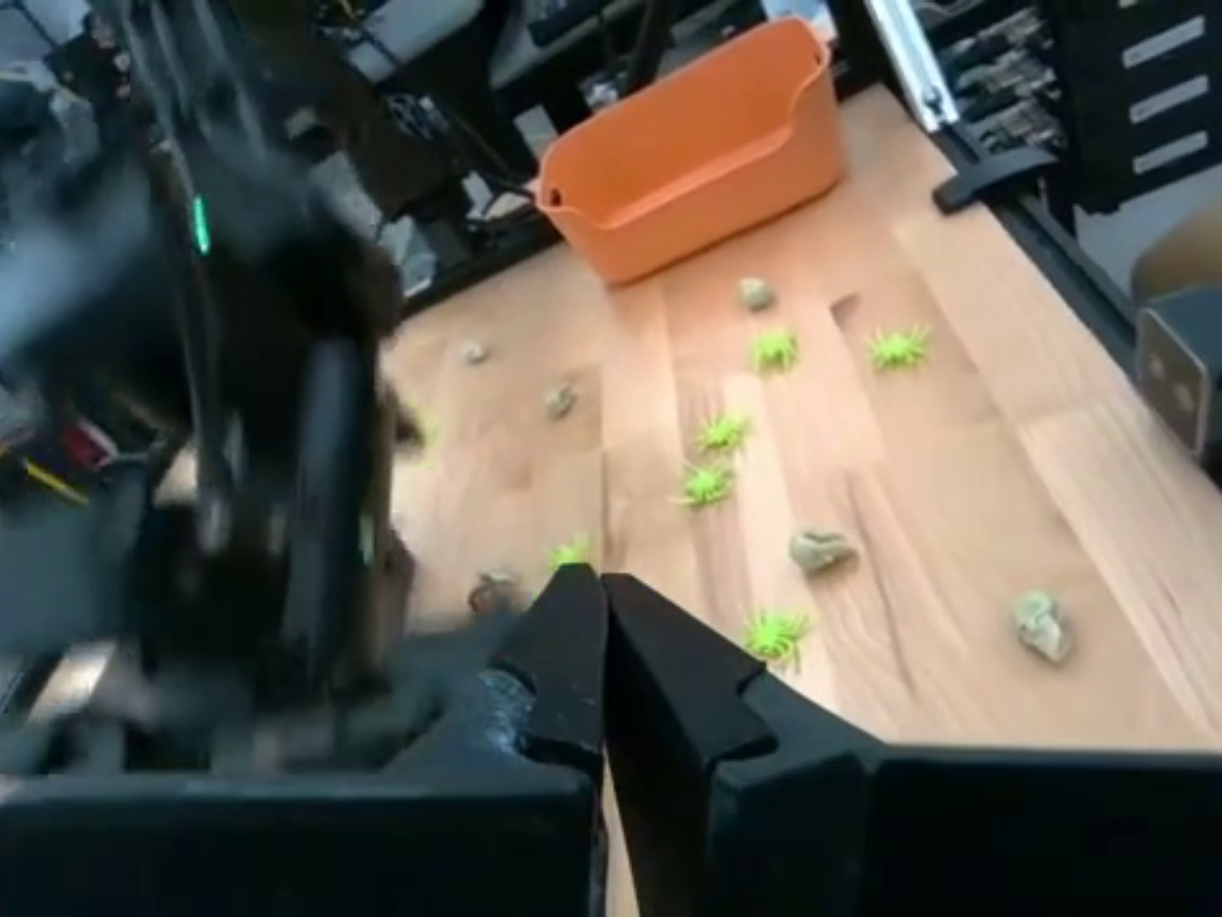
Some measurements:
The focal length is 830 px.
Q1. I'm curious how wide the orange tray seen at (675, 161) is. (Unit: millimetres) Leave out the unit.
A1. 186

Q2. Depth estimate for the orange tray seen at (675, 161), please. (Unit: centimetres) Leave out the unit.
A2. 64.8

